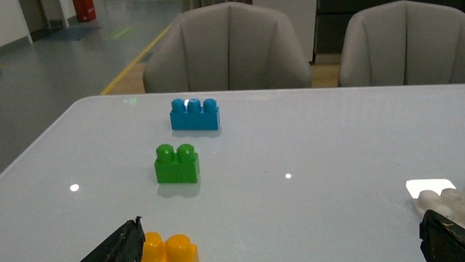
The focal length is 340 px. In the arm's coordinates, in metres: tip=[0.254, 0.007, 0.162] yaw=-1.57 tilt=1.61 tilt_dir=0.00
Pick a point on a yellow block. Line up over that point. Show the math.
Yellow block: pixel (168, 261)
Where the gripper would land: below the picture
Error right in the picture ≈ -0.081 m
Error up in the picture ≈ 0.185 m
Picture right, in the arm's axes = (cos(yaw), sin(yaw)) = (cos(-1.57), sin(-1.57)) = (0.001, -1.000)
Picture up, in the arm's axes = (-sin(yaw), cos(yaw)) = (1.000, 0.001)
Move = error right · picture right + error up · picture up = -0.081 · (0.001, -1.000) + 0.185 · (1.000, 0.001) = (0.185, 0.081) m
Target = tip + move = (0.254, 0.007) + (0.185, 0.081) = (0.439, 0.088) m
Length of the move = √(0.185² + 0.081²) = 0.202 m
Lined up before moving (within 0.02 m)? 0.202 ≥ 0.02, so no
